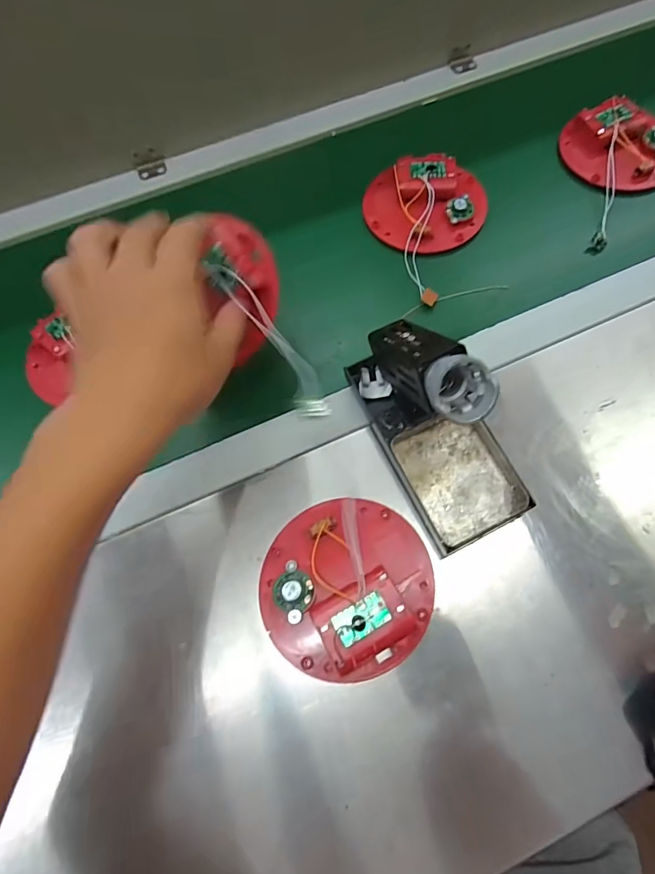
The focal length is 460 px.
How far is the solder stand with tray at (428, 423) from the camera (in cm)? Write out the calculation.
Edges: (389, 324), (500, 527)
True span: about 15.8 cm
Span in pixels = sqrt((500 - 389)^2 + (527 - 324)^2) = 231 px
Depth = focal length * true span / span in pixels = 460 * 15.8 / 231 = 31.5 cm
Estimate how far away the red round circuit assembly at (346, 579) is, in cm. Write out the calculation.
Edges: (346, 498), (346, 683)
True span: about 13.0 cm
Span in pixels = 683 - 498 = 185 px
Depth = focal length * true span / span in pixels = 460 * 13.0 / 185 = 32.3 cm
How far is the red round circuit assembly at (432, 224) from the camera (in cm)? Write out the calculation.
Edges: (365, 191), (440, 299)
True span: about 12.9 cm
Span in pixels = sqrt((440 - 365)^2 + (299 - 191)^2) = 131 px
Depth = focal length * true span / span in pixels = 460 * 12.9 / 131 = 45.3 cm
